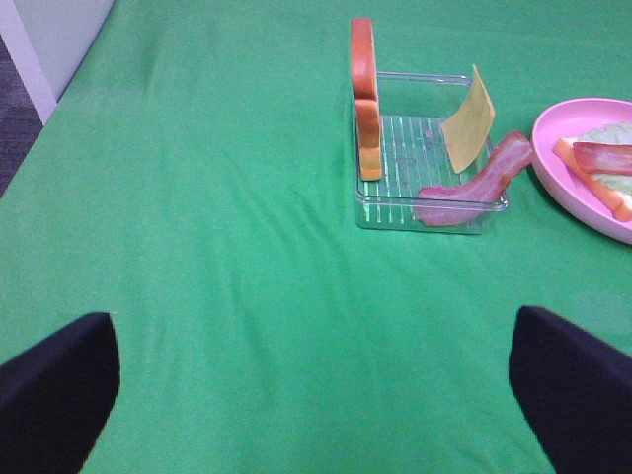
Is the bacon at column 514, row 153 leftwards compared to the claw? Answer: no
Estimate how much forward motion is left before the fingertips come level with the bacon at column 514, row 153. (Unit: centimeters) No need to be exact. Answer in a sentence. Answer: In the gripper's forward direction, the gap from the tips to the bacon at column 514, row 153 measures 32 cm.
